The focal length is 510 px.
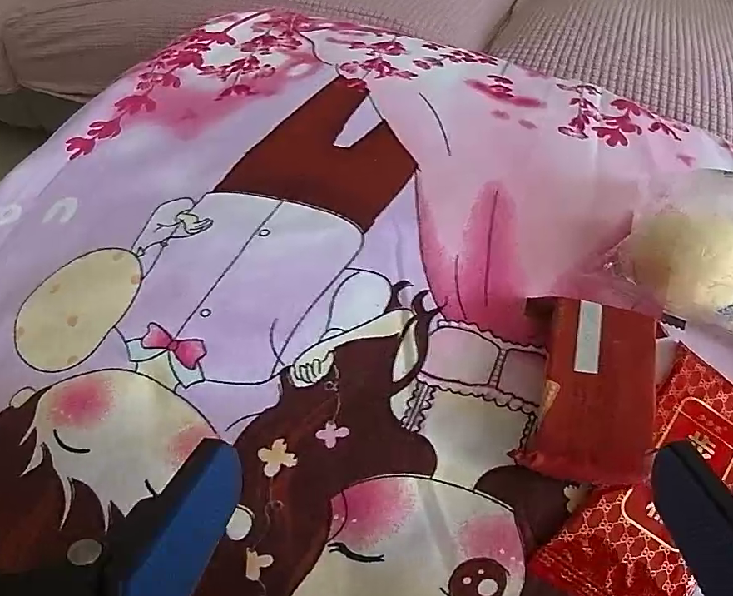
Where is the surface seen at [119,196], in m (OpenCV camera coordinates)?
(-0.127, -0.051, 0.236)

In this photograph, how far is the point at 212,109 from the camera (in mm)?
274

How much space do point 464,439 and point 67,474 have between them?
0.154 meters

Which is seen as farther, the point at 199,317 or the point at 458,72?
the point at 458,72

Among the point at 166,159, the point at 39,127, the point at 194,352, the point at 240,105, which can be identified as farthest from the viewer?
the point at 39,127

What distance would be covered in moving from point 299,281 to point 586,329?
0.113 m

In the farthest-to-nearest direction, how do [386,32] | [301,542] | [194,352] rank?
[386,32]
[194,352]
[301,542]

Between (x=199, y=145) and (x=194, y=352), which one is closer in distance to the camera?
(x=194, y=352)

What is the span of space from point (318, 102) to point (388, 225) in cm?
10.2

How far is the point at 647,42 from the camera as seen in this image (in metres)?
0.350

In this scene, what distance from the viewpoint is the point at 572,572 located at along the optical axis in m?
0.146

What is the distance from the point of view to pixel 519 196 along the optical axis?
0.237 meters

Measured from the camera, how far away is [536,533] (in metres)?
0.158

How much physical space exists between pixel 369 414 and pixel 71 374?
4.88 inches

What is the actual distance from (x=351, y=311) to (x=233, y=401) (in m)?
0.058

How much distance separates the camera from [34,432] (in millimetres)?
171

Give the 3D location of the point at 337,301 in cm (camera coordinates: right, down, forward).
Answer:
(-1.2, 0.1, 20.2)

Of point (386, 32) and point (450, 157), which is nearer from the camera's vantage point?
point (450, 157)

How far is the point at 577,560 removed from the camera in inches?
5.79

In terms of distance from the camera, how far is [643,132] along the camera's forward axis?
27.1cm

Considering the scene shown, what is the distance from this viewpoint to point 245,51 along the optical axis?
0.317 m

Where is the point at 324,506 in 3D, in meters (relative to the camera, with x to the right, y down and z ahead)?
(-0.016, 0.072, 0.168)

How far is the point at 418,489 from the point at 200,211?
0.153 meters
